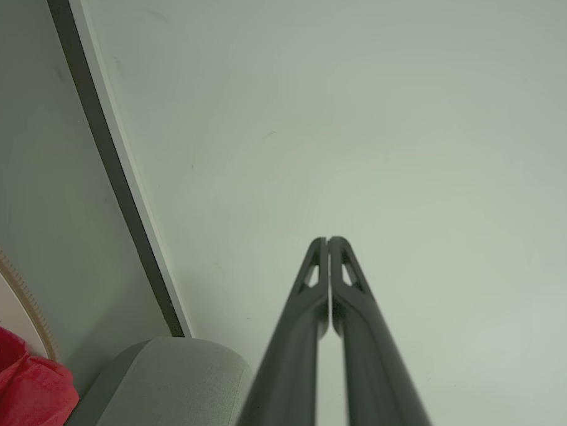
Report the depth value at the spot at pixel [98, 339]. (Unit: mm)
710 mm
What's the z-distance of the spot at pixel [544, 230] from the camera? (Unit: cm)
64.0 cm
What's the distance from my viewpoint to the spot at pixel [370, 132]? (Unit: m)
0.603 m
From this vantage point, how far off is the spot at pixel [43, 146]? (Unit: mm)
581 mm
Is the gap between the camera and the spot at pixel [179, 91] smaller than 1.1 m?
yes
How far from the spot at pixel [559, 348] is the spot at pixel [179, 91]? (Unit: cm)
126.9 cm
